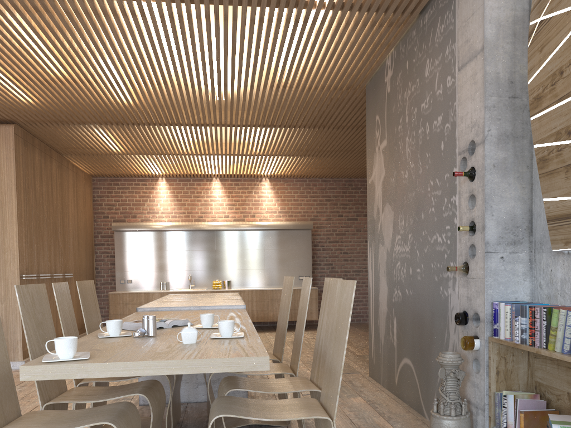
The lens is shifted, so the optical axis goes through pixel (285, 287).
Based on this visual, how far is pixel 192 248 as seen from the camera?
1017 cm

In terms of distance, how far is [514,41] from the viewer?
3014 mm

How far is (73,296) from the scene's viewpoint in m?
8.70

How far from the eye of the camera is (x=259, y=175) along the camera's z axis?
1039 centimetres

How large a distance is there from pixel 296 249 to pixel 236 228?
137 cm

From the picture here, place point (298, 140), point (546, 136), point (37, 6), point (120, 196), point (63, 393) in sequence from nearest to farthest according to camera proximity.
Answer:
point (546, 136) < point (63, 393) < point (37, 6) < point (298, 140) < point (120, 196)

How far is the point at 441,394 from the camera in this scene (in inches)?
125

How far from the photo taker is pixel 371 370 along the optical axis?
5.50 metres

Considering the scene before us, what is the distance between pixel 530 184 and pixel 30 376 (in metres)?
2.95

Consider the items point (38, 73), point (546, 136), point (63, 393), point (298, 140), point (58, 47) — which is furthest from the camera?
point (298, 140)

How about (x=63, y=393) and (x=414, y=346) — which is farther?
(x=414, y=346)

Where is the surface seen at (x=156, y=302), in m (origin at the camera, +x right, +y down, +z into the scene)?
(-1.39, 0.16, 5.28)

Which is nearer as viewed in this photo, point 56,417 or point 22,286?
point 56,417

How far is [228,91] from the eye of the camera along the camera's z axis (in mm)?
6149

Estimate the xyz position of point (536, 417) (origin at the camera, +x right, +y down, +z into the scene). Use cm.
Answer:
(144, 74, 280)

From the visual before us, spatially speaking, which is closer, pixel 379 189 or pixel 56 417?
pixel 56 417

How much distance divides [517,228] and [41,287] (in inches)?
116

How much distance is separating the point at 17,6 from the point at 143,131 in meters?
3.48

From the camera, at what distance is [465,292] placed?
130 inches

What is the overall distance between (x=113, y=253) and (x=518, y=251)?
29.4 feet

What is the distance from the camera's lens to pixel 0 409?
2.33 metres

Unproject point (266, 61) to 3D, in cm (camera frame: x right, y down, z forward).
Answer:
(-20, -244, 527)

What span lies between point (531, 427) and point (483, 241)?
1136mm
